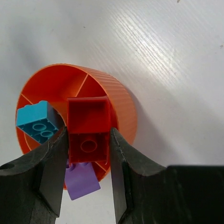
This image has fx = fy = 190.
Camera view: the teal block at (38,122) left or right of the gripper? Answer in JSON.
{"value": "left"}

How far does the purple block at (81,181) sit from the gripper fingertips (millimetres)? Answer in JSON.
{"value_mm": 67}

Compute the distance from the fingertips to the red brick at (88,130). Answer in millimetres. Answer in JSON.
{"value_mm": 7}

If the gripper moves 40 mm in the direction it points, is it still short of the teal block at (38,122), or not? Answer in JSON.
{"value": false}

